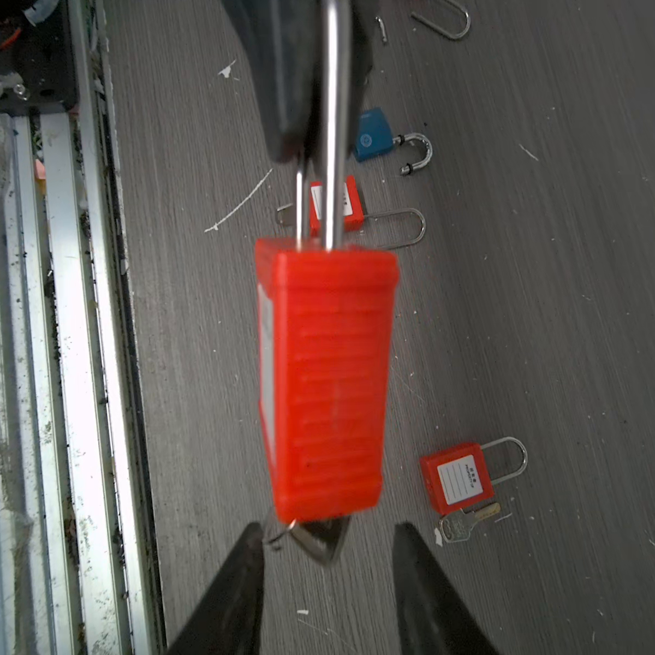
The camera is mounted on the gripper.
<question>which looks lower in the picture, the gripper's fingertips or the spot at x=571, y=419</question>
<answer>the gripper's fingertips</answer>
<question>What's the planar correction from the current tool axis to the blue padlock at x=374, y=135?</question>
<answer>0.04m right, then 0.09m up</answer>
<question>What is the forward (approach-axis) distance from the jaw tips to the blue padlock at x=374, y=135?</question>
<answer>approximately 0.30m</answer>
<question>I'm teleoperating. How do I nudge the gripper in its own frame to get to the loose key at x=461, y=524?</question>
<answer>0.10m right, then 0.17m down, then 0.13m forward</answer>
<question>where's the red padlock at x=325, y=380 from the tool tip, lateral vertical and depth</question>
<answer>0.00m left, then 0.05m up, then 0.01m back</answer>
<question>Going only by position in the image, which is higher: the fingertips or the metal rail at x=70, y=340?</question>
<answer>the metal rail at x=70, y=340</answer>
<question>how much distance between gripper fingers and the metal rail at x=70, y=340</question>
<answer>approximately 0.28m</answer>
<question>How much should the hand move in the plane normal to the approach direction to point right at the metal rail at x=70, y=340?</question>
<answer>0.20m left, then 0.05m down</answer>
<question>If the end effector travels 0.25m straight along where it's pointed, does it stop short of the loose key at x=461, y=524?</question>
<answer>no</answer>
